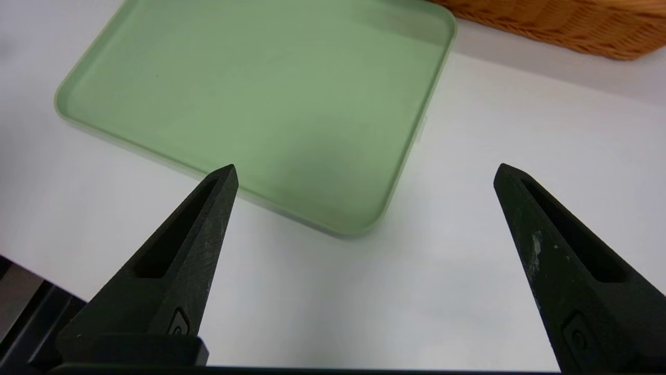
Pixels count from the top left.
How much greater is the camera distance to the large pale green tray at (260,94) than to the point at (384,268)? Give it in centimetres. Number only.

6.9

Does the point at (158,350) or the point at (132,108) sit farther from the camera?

point at (132,108)

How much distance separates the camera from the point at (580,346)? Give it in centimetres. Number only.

7.2

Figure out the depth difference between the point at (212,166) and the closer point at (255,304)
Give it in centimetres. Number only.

4.5

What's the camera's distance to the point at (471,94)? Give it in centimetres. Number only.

33.6

